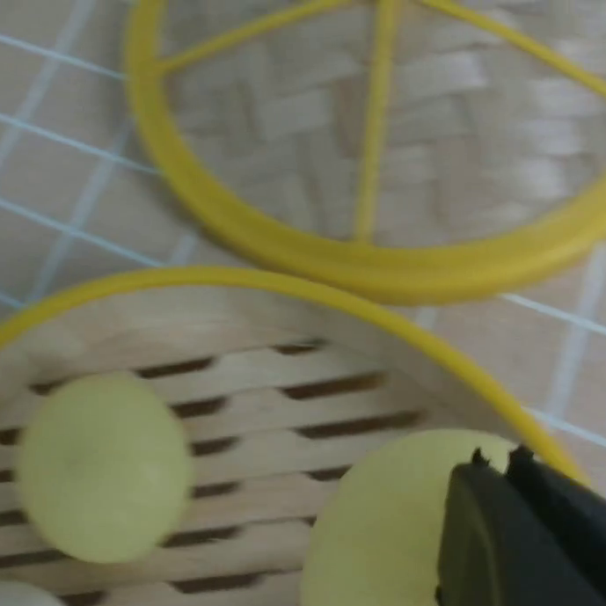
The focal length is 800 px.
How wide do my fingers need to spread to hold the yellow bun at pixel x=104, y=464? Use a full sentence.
The breadth of the yellow bun at pixel x=104, y=464 is about 2.0 inches.
